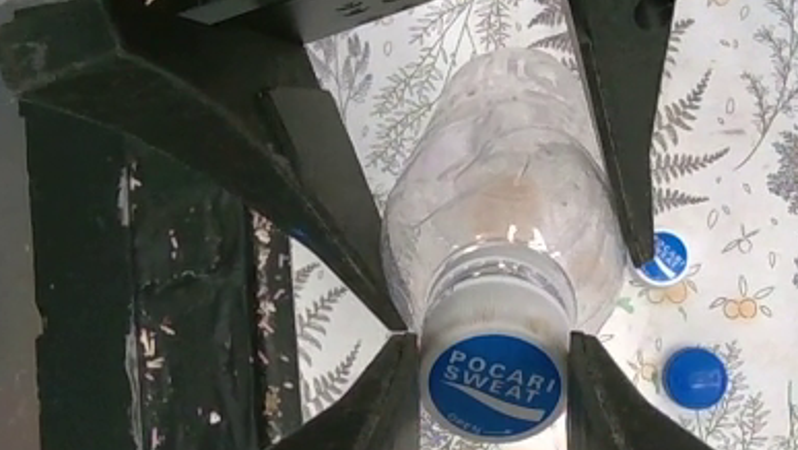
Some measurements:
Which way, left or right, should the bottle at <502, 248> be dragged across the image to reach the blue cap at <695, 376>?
Right

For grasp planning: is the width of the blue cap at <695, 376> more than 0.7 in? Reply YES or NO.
YES

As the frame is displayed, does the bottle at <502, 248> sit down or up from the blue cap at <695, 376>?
Up

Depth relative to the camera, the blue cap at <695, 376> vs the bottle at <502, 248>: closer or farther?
Farther

